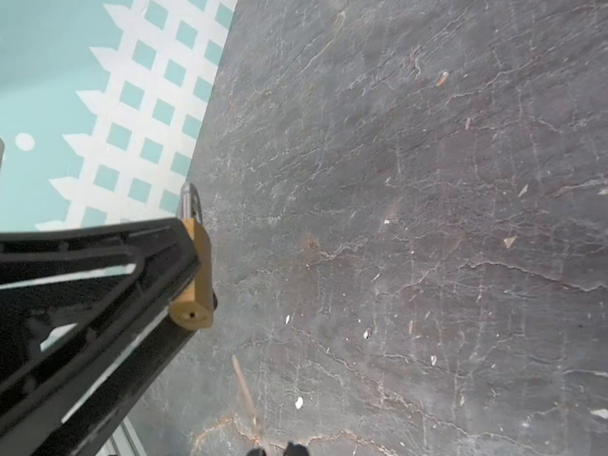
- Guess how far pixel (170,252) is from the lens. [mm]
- approximately 103 millimetres
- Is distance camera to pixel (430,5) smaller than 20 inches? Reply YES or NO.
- YES
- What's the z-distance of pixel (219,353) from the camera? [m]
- approximately 0.366 metres
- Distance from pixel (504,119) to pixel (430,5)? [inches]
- approximately 4.5 inches
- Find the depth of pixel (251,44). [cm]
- approximately 50.2 centimetres
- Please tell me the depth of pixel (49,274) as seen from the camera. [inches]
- approximately 4.0 inches
